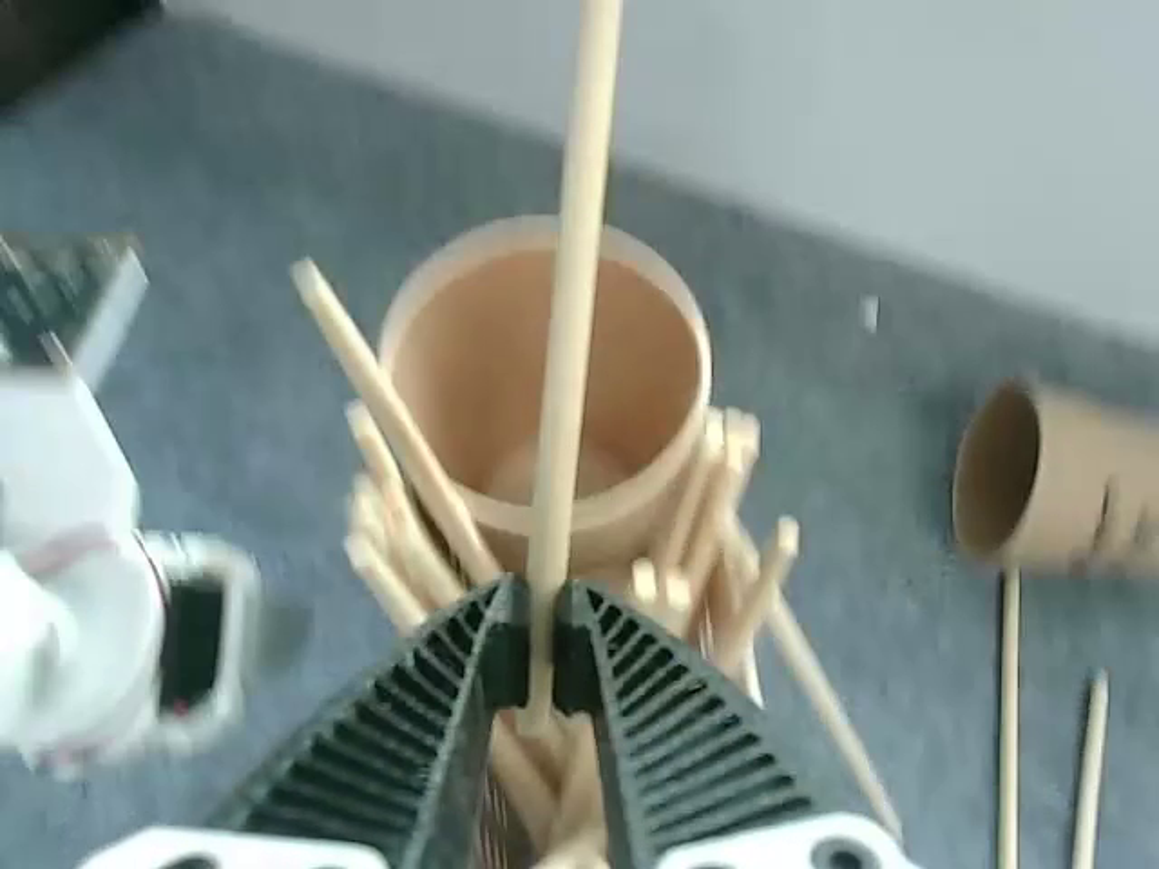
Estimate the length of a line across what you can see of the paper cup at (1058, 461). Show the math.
Actual size ≈ 7.2 cm
Edge pixels: (1054, 569), (1062, 392)
Apparent size = √((1062 − 1054)² + (569 − 392)²) = 177 px
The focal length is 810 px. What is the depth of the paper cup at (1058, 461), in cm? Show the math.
Distance = focal length × actual size ÷ apparent size = 810 × 7.2 ÷ 177 = 32.9 cm
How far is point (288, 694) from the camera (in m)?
0.330
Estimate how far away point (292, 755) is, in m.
0.085
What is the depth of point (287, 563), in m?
0.364
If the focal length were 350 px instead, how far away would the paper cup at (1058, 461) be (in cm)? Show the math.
Distance = focal length × actual size ÷ apparent size = 350 × 7.2 ÷ 177 = 14.2 cm
